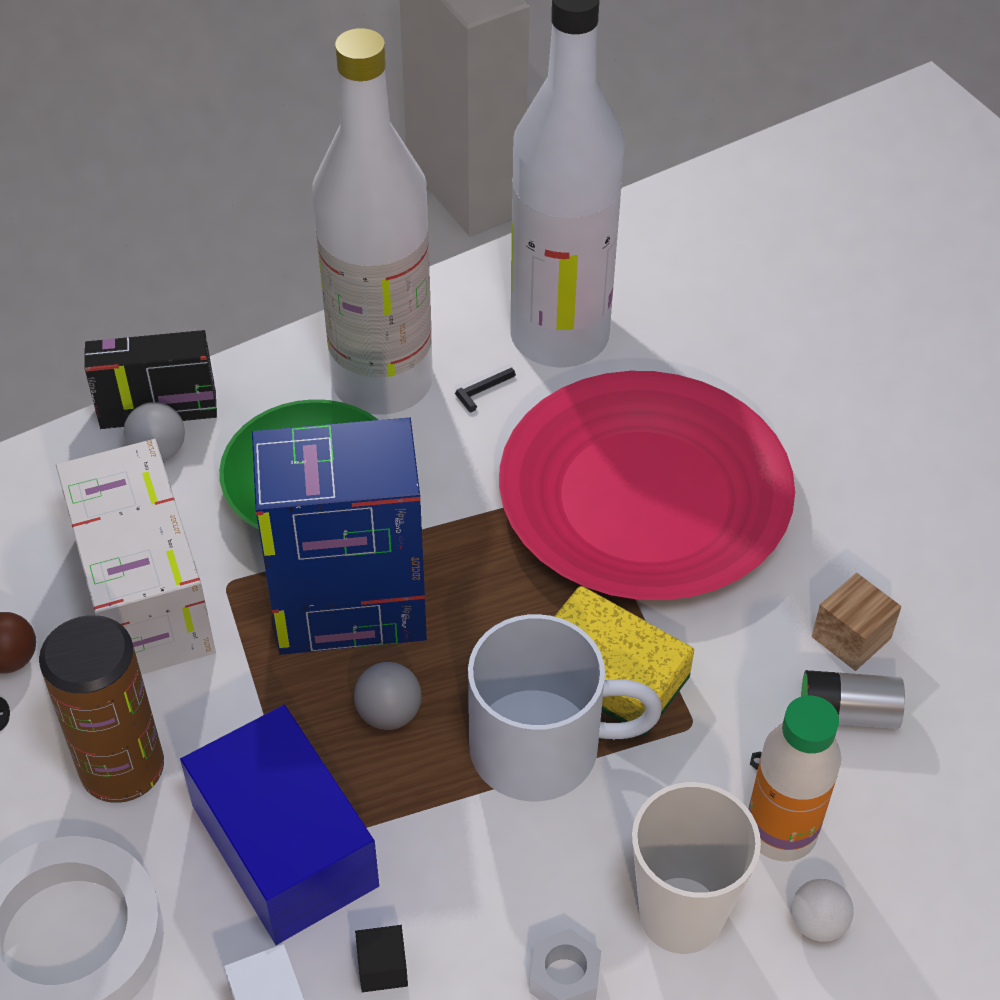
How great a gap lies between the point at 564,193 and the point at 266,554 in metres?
0.325

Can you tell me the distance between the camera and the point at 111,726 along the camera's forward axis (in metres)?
1.024

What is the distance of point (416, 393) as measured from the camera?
4.243 ft

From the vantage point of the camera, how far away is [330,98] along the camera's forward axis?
284.3 cm

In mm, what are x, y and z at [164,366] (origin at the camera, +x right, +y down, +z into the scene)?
(-236, -94, 1242)

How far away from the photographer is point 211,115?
2815 mm

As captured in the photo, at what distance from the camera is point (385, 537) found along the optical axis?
107.7 cm

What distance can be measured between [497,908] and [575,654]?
161 millimetres

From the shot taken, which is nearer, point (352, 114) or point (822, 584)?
point (352, 114)

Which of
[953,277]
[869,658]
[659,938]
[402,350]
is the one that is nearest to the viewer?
[659,938]

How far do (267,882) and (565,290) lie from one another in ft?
1.595

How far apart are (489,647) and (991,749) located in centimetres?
32.8

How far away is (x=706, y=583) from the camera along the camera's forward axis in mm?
1177

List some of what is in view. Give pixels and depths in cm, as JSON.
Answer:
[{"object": "cup", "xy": [691, 858], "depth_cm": 104.5}, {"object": "box", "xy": [341, 534], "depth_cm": 106.9}]

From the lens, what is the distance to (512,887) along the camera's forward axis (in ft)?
3.478

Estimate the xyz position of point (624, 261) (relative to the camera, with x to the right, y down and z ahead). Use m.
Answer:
(0.098, -0.189, 1.397)

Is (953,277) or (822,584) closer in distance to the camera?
(822,584)

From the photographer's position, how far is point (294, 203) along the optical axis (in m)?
2.687
